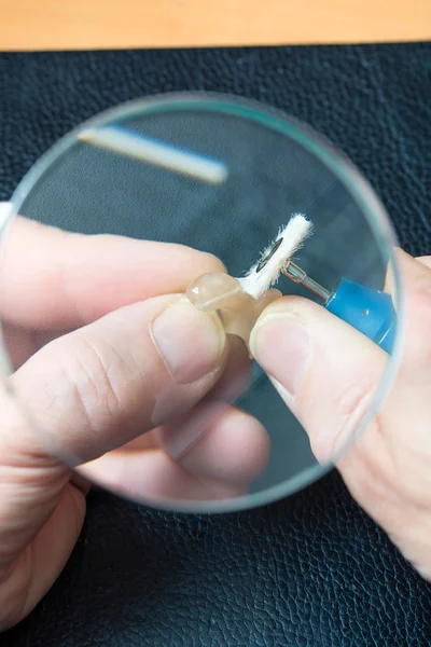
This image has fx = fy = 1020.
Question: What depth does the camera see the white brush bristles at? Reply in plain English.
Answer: Around 0.201 metres.

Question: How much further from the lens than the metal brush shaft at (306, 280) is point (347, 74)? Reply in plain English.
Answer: The gap is 0.073 metres.

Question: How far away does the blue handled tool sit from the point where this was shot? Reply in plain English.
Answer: Its depth is about 0.205 metres.

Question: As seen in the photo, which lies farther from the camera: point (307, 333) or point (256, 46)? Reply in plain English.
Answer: I think point (256, 46).

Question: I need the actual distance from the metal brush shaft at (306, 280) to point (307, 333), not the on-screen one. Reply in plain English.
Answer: That's roughly 0.011 metres.

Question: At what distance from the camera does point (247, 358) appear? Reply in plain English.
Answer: Roughly 0.213 metres from the viewpoint.

